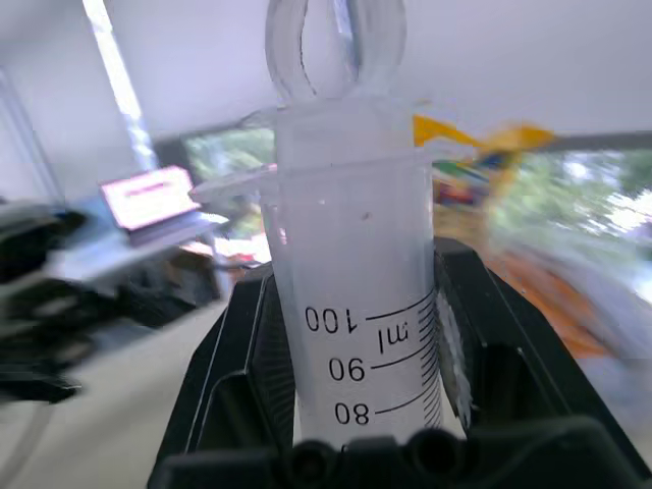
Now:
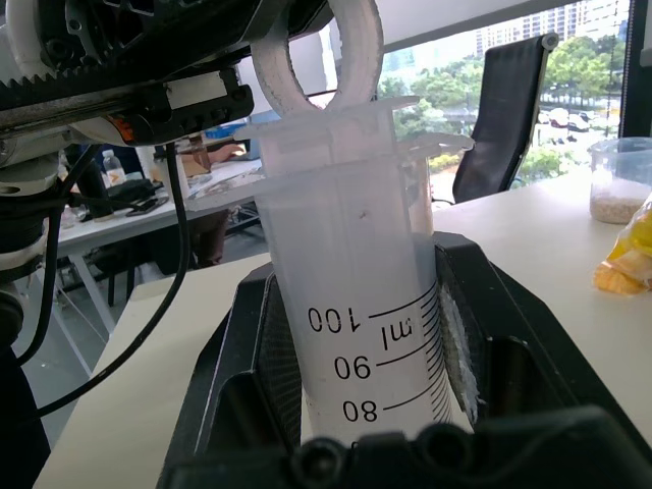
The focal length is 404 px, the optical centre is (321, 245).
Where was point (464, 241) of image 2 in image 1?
on the gripper
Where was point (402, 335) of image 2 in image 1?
moved
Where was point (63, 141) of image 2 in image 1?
out of view
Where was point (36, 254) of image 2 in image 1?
out of view
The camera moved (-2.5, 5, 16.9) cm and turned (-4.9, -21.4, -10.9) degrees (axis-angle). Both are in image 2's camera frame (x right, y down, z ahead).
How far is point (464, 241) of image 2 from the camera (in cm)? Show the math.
In image 1: it moves with the camera, so can't triangulate
Estimated depth ≈ 8.3 cm
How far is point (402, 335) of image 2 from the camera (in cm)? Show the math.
In image 1: it moved, so can't triangulate
Estimated depth ≈ 7.7 cm
